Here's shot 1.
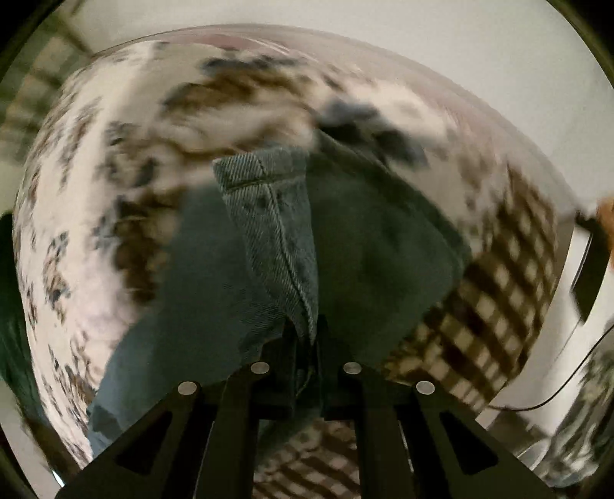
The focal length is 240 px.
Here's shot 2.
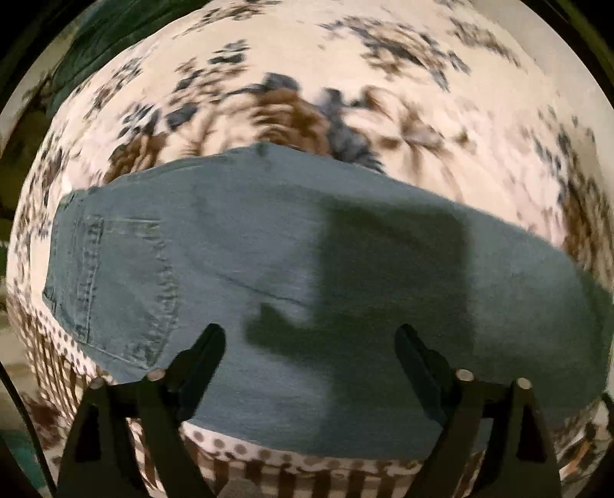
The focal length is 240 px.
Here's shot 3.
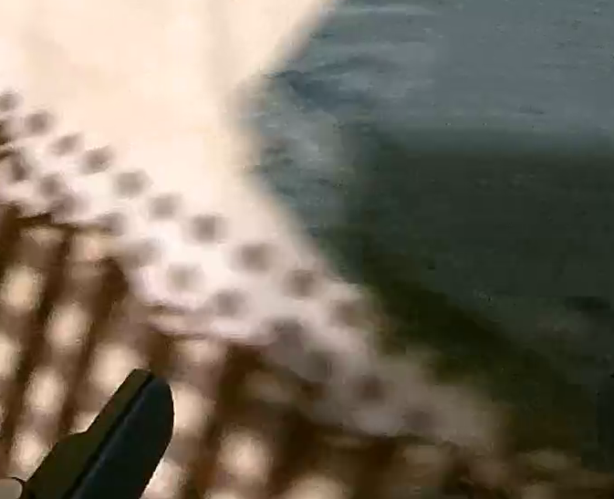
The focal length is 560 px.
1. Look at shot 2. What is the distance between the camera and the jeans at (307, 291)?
Depth: 6.7 inches.
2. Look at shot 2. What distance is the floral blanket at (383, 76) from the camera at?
About 8.2 inches.
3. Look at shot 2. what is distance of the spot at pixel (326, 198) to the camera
I'd say 7.2 inches.
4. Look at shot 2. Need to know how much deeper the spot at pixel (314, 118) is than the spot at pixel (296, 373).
1.7 inches farther.
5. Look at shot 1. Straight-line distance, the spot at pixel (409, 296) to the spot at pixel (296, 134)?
Roughly 6.1 inches in a straight line.
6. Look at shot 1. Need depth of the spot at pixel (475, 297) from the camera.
Estimated at 5.8 inches.
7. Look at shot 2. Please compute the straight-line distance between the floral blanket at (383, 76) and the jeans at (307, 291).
Close to 10.3 inches.
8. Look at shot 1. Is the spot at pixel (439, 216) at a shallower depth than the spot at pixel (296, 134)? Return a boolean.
True
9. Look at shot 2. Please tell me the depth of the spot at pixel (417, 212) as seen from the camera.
It's roughly 6.9 inches from the lens.
